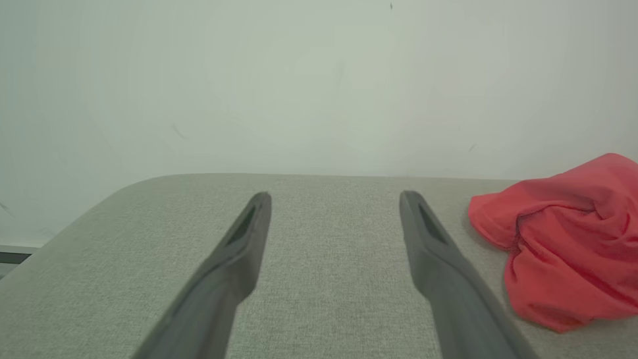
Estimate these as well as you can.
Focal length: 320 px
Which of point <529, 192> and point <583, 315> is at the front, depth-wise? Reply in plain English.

Weighing point <529, 192> against point <583, 315> for camera distance, the nearer is point <583, 315>.

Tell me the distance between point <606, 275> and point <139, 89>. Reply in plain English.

The distance separating point <606, 275> and point <139, 89> is roughly 72.9 centimeters.

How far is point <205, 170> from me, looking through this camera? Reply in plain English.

Point <205, 170> appears at a camera distance of 67.6 centimeters.

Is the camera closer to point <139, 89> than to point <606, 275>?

nope

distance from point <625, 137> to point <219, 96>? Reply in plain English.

The segment joining point <625, 137> and point <219, 96> has a length of 80.6 centimeters.

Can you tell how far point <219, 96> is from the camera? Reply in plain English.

From the lens, point <219, 96> is about 61.8 centimeters away.

